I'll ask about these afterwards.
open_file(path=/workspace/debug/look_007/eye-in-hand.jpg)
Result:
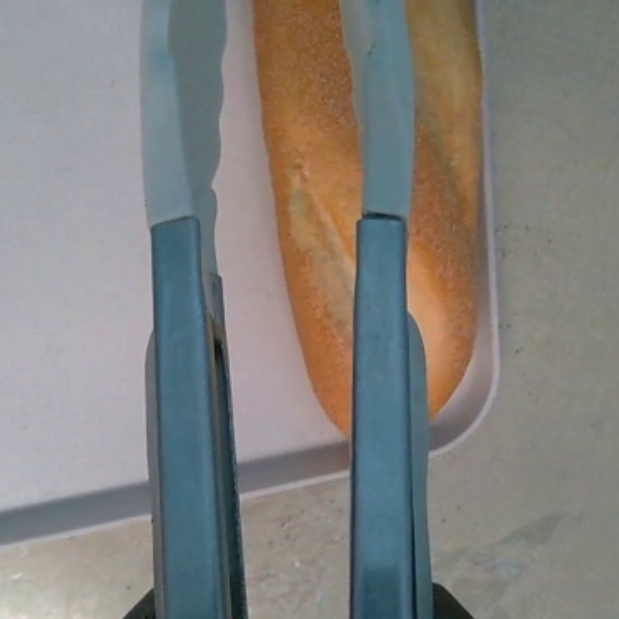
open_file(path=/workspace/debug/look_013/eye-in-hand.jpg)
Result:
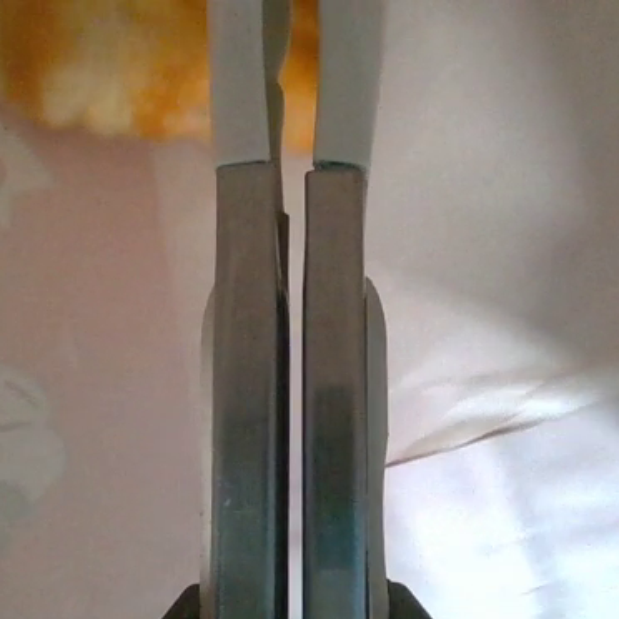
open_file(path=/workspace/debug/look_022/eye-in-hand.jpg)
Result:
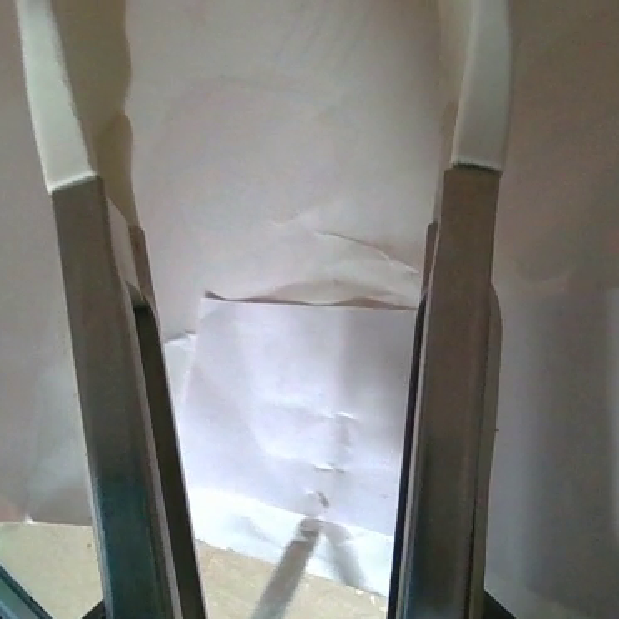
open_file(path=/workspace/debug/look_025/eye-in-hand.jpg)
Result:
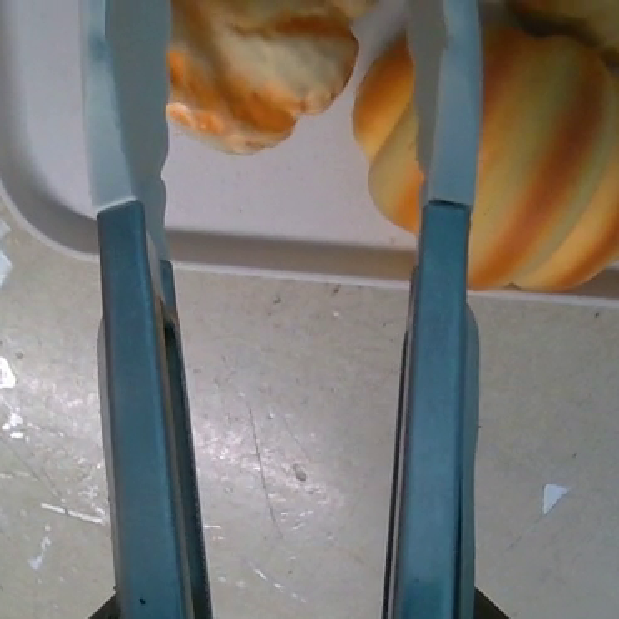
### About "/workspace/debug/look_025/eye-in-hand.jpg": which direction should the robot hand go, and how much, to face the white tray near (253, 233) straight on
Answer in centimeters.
1.4 centimeters to the left / 2.0 centimeters up

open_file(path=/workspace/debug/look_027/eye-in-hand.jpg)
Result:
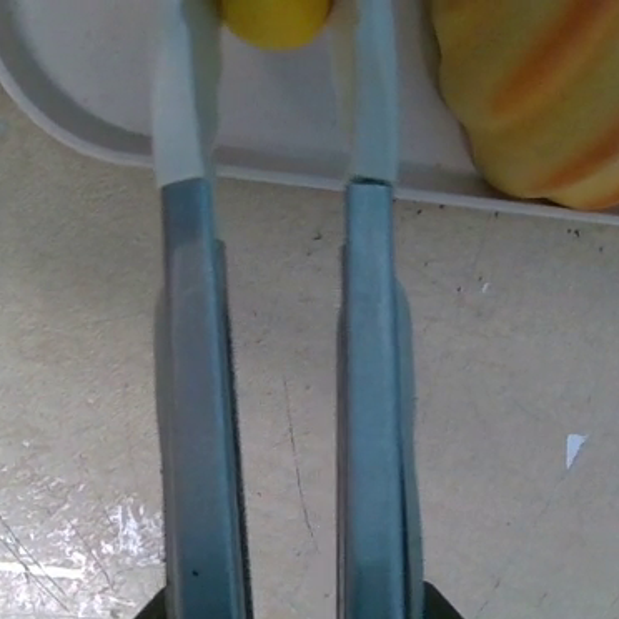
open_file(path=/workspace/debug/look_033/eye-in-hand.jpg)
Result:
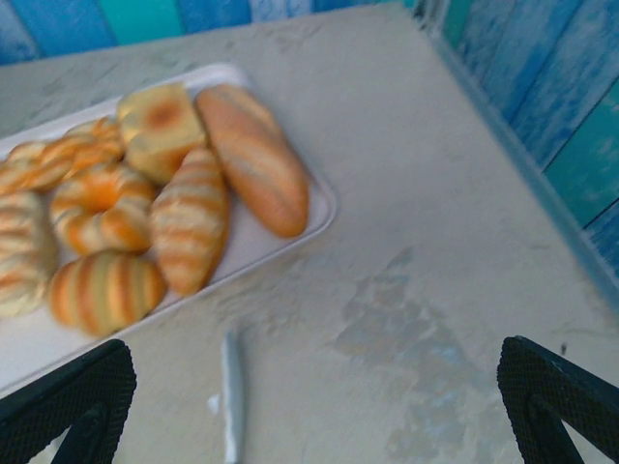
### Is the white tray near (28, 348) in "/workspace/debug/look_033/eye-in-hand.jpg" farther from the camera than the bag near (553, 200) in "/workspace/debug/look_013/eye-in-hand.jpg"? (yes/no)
Yes

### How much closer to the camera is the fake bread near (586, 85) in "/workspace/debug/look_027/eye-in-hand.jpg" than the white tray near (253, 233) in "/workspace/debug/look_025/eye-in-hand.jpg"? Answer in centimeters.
5.4 centimeters

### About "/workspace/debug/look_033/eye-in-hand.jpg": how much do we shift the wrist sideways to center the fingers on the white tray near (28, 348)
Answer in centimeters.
23.4 centimeters to the left

